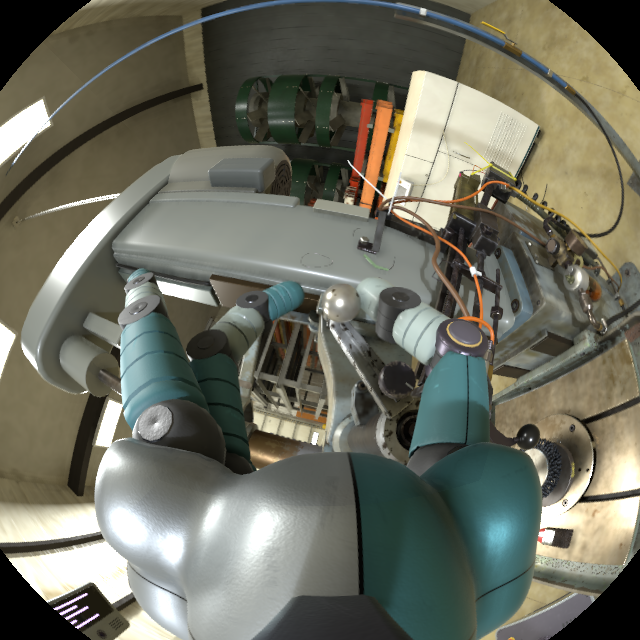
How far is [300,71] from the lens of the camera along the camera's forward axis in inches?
122.04

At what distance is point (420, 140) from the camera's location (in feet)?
4.95

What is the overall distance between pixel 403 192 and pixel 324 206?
1835mm

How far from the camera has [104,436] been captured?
3.15 metres

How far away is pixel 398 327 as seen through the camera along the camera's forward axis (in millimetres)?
151

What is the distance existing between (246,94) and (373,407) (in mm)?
5057

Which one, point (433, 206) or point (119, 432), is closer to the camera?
point (433, 206)

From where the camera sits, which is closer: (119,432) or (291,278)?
(291,278)

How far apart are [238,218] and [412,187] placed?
2.00 m

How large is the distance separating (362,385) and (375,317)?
11.3cm

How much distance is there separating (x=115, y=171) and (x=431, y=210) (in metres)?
5.69

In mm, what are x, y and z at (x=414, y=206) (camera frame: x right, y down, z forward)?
(972, -1167, 2112)

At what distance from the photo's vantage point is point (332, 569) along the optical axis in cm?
1.9

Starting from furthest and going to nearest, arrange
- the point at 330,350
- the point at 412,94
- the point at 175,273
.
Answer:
the point at 412,94, the point at 175,273, the point at 330,350

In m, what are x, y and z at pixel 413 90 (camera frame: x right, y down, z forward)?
(0.825, -2.024, 1.266)

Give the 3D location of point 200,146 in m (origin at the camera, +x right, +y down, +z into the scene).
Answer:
(-3.535, -5.132, 5.056)

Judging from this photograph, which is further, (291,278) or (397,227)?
(397,227)

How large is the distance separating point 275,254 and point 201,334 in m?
0.36

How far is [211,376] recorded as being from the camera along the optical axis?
110mm

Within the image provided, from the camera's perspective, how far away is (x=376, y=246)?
0.47 m

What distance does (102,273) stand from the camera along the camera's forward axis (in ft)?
1.60

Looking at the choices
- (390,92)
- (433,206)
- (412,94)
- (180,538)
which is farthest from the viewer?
(390,92)

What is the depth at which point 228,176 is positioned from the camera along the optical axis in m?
0.56
